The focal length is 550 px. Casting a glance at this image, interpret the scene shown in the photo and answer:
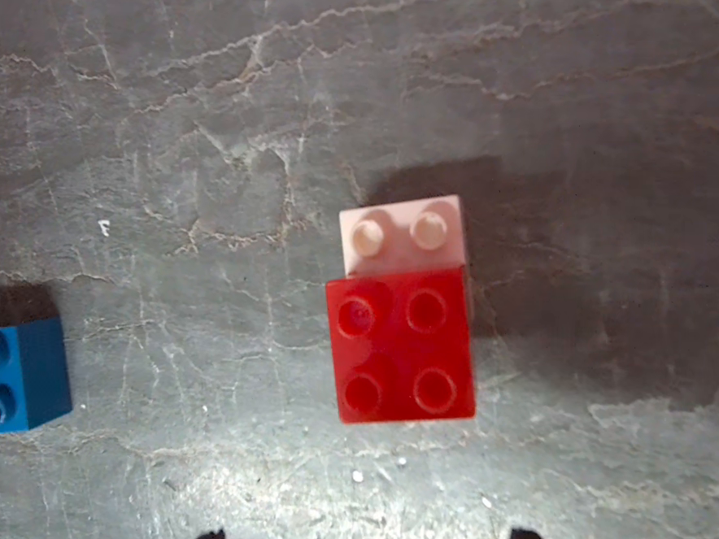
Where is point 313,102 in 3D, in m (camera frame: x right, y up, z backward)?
(-0.014, 0.048, -0.166)

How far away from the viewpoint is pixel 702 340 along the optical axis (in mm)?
145

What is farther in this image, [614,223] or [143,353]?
[143,353]

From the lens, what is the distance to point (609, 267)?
0.149 m

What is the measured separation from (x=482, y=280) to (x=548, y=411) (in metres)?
0.039

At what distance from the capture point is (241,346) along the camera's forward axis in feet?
0.580

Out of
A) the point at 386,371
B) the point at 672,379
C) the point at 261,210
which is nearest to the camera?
the point at 386,371

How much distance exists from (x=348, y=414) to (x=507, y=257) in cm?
6.2

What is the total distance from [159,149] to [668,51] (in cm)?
15.2

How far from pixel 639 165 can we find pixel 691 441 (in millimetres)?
70

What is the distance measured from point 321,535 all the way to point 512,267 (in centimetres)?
9.8

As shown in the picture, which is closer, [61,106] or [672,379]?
[672,379]

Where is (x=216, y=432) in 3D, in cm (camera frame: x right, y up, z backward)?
(-4.7, -4.9, -18.1)

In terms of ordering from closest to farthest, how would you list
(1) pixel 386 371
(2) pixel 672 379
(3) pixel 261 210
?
1. (1) pixel 386 371
2. (2) pixel 672 379
3. (3) pixel 261 210

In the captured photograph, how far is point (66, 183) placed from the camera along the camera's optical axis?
0.188 m

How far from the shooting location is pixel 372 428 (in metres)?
0.168

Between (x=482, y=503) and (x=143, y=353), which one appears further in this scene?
(x=143, y=353)

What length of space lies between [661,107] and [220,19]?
131 millimetres

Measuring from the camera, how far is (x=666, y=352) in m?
0.148

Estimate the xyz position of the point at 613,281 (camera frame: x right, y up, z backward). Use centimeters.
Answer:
(6.9, -0.3, -14.9)

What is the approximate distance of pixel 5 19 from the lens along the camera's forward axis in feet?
0.626

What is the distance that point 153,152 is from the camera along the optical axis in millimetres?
180

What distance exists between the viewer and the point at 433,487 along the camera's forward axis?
0.165 meters
